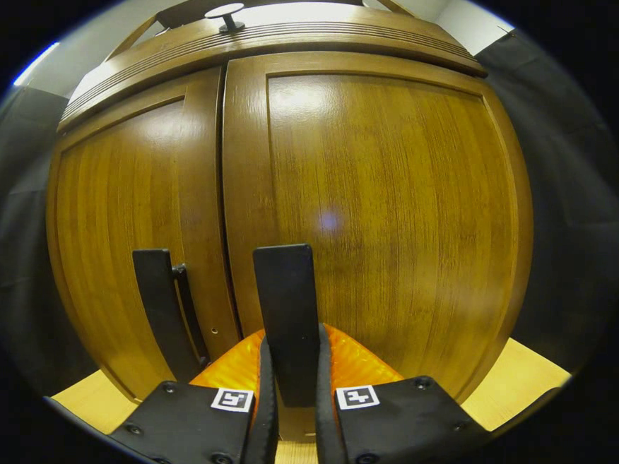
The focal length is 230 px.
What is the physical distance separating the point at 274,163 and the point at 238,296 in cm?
10.2

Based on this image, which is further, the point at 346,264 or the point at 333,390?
the point at 346,264

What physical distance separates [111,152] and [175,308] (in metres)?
0.168

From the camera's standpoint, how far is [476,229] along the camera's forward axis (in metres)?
0.142

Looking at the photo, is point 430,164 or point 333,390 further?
point 430,164

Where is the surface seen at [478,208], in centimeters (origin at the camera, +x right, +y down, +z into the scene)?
(13.4, -2.0, 14.1)

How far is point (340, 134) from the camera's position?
13.7 cm

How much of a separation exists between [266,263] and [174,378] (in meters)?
0.191

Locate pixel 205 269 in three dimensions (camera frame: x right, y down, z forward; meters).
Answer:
(-0.068, 0.028, 0.137)

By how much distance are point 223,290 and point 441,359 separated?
0.204m

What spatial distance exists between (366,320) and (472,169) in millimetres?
155

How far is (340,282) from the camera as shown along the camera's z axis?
0.143 metres

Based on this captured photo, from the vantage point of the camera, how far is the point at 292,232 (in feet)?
0.460

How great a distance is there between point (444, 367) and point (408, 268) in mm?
139

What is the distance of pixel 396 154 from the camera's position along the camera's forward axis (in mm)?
139

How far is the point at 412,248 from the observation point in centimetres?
14.3

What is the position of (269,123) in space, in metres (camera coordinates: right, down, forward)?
(-0.026, -0.084, 0.136)

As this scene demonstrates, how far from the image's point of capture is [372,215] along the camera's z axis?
0.141 m

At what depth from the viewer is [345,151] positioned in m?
0.138

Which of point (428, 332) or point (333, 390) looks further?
point (428, 332)

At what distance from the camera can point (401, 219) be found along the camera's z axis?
0.464ft
